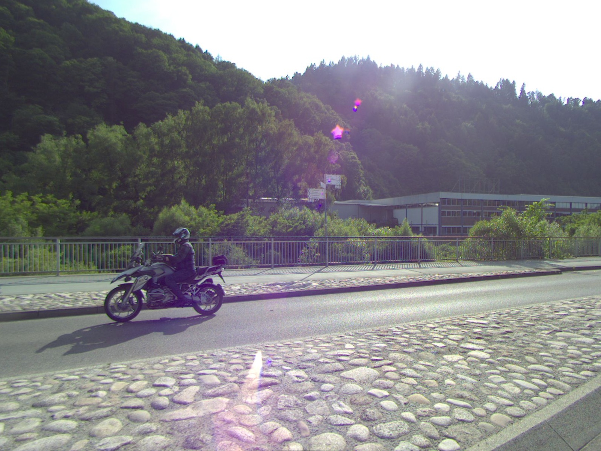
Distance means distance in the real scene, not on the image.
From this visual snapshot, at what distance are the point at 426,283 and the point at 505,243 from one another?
35.4 feet

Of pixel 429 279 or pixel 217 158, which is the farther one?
pixel 217 158

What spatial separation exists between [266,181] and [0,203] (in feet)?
137

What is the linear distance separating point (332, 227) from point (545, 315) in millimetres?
36095

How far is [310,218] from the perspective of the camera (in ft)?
153

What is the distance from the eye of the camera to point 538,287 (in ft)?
35.7

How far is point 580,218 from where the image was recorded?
2569 inches

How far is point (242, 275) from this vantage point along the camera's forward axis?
7697 millimetres

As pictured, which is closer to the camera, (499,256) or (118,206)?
(499,256)

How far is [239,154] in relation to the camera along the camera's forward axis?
2774 inches

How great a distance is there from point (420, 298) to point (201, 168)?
6171cm

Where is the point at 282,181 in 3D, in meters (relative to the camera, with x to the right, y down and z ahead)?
(-3.73, -8.76, 76.71)

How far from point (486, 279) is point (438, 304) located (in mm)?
5721

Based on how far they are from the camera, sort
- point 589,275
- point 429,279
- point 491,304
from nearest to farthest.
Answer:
point 491,304, point 429,279, point 589,275

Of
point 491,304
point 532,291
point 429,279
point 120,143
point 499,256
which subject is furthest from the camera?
point 120,143

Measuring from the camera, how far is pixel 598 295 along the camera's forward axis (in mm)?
8621

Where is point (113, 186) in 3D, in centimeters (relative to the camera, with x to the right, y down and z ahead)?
(-3397, -678, 6825)

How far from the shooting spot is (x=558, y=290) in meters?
10.3

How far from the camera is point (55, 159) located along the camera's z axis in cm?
6807

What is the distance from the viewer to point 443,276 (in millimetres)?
12548

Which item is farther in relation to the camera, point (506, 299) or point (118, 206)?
point (118, 206)

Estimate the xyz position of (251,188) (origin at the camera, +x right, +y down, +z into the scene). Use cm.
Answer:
(-939, -694, 7189)

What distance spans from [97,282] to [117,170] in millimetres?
62484
